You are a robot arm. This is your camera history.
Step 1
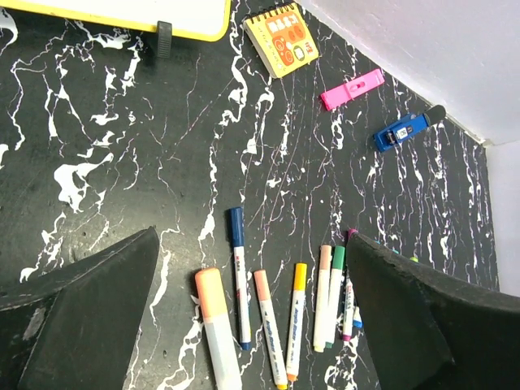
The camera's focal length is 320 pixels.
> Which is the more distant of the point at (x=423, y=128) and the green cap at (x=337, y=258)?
The point at (x=423, y=128).
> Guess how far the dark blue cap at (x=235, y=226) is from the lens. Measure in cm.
32.1 cm.
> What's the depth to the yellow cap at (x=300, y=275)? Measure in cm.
36.1 cm.
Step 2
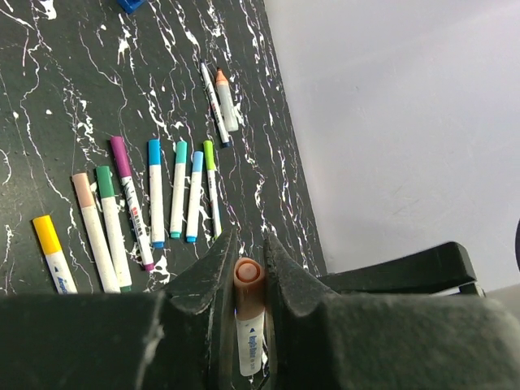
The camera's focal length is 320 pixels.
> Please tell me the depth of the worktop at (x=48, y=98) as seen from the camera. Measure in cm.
27.5 cm.
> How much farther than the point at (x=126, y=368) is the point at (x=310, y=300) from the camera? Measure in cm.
4.1 cm.
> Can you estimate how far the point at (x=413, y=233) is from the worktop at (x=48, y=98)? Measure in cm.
71.8 cm.
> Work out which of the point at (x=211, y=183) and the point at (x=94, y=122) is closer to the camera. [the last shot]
The point at (x=94, y=122).
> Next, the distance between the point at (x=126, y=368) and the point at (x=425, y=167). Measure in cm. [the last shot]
75.9 cm.
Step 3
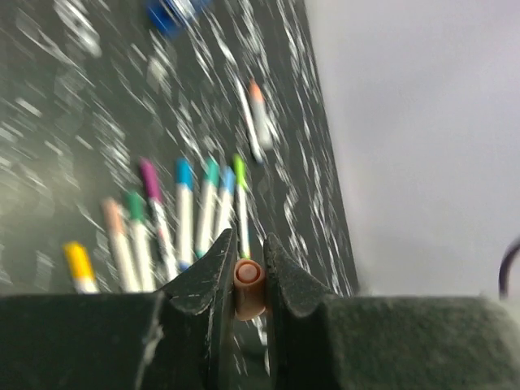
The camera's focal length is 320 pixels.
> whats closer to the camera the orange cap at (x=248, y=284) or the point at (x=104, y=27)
The orange cap at (x=248, y=284).
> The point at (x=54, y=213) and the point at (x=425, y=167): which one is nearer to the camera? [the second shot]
The point at (x=54, y=213).
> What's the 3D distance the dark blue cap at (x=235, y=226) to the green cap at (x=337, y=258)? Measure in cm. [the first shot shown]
15.6 cm.
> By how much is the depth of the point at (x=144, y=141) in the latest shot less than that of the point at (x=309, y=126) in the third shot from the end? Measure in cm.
9.0 cm.
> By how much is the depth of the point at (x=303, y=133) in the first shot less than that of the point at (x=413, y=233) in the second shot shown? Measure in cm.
29.8 cm.
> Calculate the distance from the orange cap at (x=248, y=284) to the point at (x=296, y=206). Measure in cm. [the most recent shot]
46.3 cm.
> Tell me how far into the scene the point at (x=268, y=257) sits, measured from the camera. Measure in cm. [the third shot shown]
10.7 cm.
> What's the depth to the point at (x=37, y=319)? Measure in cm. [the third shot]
3.2 cm.
